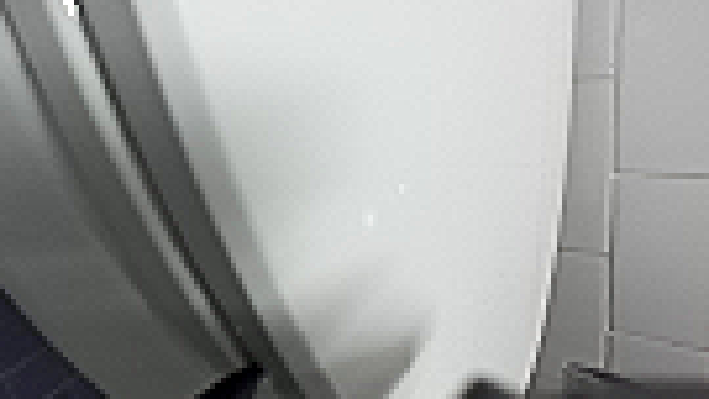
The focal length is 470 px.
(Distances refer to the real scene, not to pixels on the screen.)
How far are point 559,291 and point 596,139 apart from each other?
0.16 m

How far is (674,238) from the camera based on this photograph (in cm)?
42.0

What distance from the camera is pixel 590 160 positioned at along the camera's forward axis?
42.9 centimetres

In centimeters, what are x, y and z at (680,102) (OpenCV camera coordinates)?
(25.3, -7.6, 38.4)

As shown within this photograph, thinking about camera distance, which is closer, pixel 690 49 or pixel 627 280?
pixel 690 49

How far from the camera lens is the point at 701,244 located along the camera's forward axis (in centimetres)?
41.2

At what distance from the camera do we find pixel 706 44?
363mm

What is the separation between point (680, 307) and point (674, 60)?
0.22 metres

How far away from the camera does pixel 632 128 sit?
1.329ft

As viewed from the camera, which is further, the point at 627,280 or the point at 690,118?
the point at 627,280

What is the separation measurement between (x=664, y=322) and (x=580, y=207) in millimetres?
129

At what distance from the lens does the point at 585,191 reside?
44.1 centimetres

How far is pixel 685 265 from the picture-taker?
0.42m

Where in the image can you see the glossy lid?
(386, 160)

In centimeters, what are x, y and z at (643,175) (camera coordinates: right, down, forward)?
(24.3, -2.0, 41.4)

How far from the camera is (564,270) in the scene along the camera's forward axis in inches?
18.88

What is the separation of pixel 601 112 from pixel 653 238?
12.0 cm

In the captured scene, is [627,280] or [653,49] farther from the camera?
[627,280]
